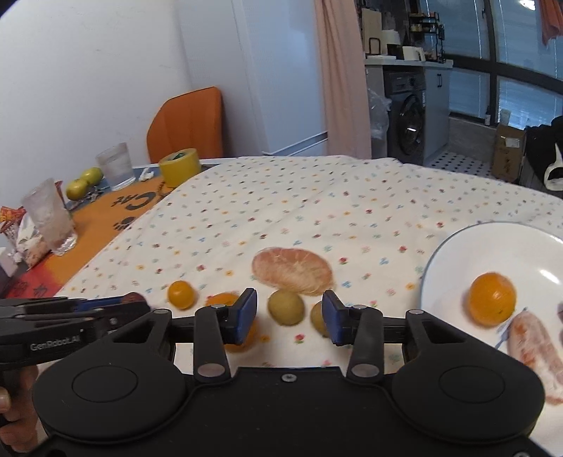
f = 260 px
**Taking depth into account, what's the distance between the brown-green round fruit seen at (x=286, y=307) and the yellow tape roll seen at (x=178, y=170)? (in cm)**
Straight line: 36.9 centimetres.

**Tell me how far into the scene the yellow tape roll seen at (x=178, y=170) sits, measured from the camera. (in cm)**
44.3 centimetres, roughly.

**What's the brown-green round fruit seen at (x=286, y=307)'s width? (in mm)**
Probably around 27 millimetres.

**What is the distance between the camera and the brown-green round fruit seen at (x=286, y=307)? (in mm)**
It's about 183 millimetres away.

